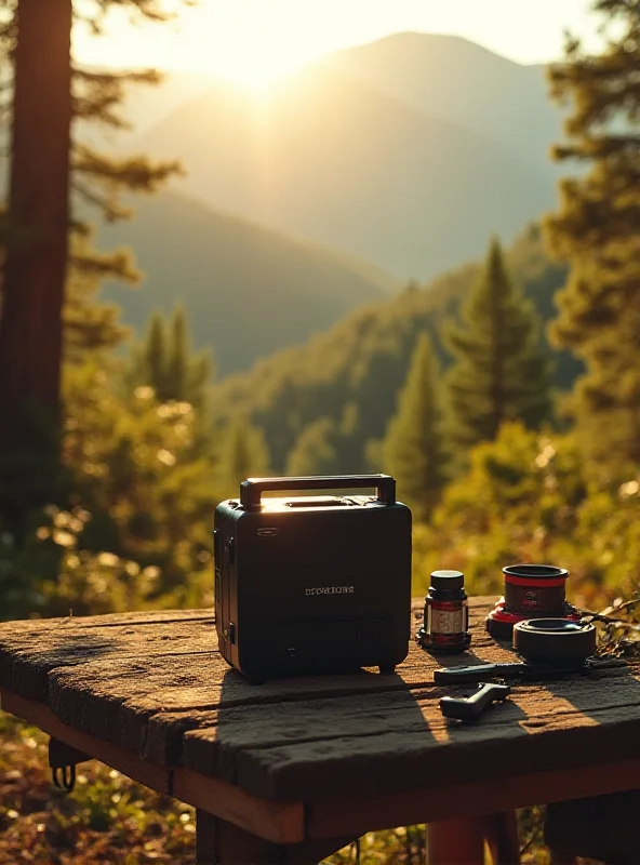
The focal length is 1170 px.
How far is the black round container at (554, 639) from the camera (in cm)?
326.8
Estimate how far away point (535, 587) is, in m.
3.758
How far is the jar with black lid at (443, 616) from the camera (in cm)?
355.9
